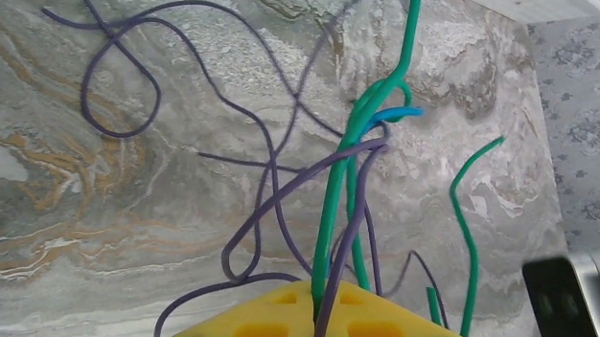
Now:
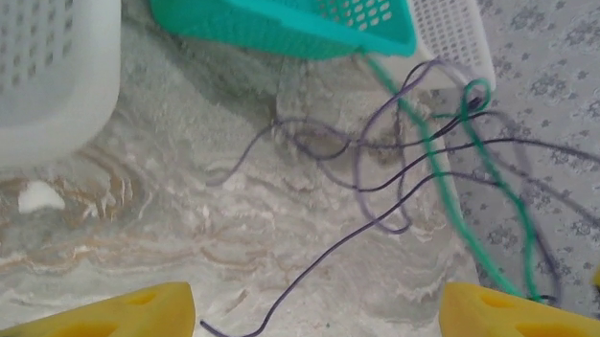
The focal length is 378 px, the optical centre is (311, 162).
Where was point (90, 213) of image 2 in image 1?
[71, 189]
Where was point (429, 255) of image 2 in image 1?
[519, 233]
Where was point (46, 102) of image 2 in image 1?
out of view
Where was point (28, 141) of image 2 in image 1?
out of view
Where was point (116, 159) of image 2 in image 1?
[111, 105]
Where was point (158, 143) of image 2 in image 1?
[176, 82]
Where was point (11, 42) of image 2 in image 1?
out of view
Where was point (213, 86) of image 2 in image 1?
[256, 2]
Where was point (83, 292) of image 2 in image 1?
[63, 307]
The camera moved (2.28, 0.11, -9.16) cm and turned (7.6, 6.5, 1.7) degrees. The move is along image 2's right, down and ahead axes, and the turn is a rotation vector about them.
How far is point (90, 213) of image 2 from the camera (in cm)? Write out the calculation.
In image 1: (71, 189)
Lens distortion: small
With the camera's turn undone = (71, 189) rotated by (-7.6, -6.5, -1.7) degrees = (2, 253)
Disparity in x = 2 - 90 = -88 px
Pixels from centre = 2 - 311 = -309 px
Depth = (focal length × move right - pixels from centre × move ahead) / disparity = (378 × 2.28 - (-309) × (-9.16)) / (-88) = (861.84 - 2830.44) / (-88) = -1968.6 / (-88) = 22.4 cm
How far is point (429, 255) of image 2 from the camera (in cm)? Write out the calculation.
In image 1: (519, 233)
Lens distortion: small
With the camera's turn undone = (519, 233) rotated by (-7.6, -6.5, -1.7) degrees = (474, 276)
Disparity in x = 474 - 429 = 45 px
Pixels from centre = 474 - 311 = 163 px
Depth = (focal length × move right - pixels from centre × move ahead) / disparity = (378 × 2.28 - 163 × (-9.16)) / 45 = (861.84 - (-1493.08)) / 45 = 2354.92 / 45 = 52.3 cm
